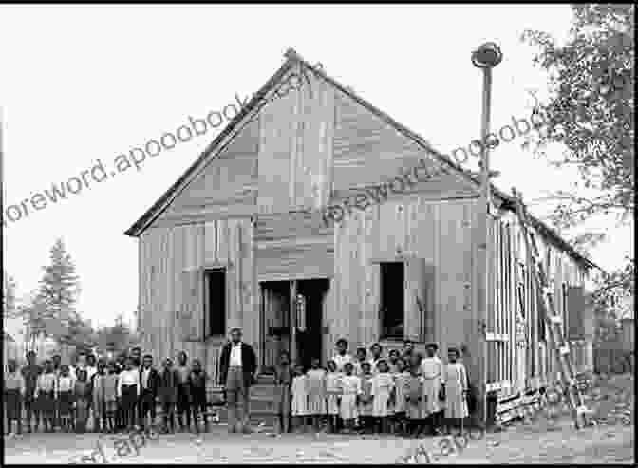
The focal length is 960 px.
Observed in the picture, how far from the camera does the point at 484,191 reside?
15922mm

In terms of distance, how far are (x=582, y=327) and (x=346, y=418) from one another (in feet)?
38.6

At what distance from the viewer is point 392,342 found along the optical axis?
16969 mm

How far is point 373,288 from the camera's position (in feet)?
56.1

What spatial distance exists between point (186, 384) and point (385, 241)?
437cm

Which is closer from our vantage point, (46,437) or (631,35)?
(46,437)

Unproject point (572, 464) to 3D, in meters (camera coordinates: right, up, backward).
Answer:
(3.02, -2.75, -11.40)

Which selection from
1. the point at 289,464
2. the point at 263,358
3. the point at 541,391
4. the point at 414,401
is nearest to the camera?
the point at 289,464

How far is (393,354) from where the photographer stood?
16172 mm

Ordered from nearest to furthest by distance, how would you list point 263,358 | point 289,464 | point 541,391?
point 289,464 → point 263,358 → point 541,391

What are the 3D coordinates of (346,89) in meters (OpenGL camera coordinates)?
(0.50, 2.68, -17.81)

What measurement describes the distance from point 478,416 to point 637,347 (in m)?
3.59

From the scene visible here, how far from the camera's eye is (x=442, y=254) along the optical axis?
54.6 ft

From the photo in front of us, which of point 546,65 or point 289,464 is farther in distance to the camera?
point 546,65

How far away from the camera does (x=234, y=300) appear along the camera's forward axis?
726 inches

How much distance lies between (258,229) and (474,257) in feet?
14.3

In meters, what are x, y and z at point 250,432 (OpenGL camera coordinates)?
(-1.19, -3.43, -16.53)

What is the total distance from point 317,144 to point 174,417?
18.7ft

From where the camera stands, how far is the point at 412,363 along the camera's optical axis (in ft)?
51.4

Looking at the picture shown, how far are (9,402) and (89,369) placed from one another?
5.09 ft

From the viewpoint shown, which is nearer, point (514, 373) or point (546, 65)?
point (514, 373)

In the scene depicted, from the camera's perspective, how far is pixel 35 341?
64.6m

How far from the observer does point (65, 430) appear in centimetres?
1769
